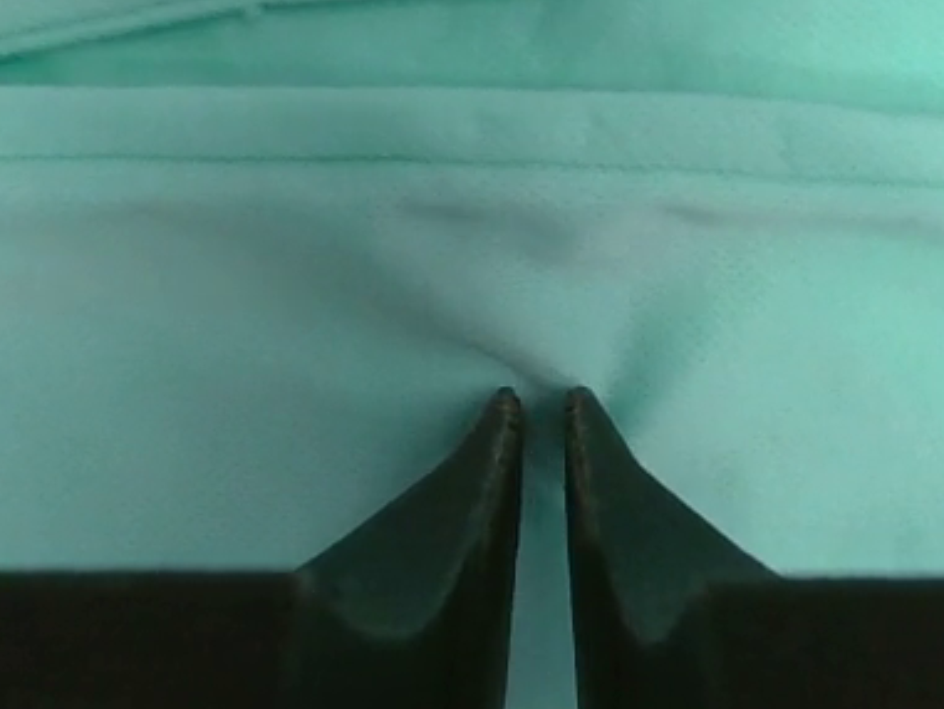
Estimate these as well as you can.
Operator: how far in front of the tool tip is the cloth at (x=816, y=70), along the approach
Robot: about 3.1 centimeters
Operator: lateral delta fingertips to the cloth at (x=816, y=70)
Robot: right by 3.9 centimeters
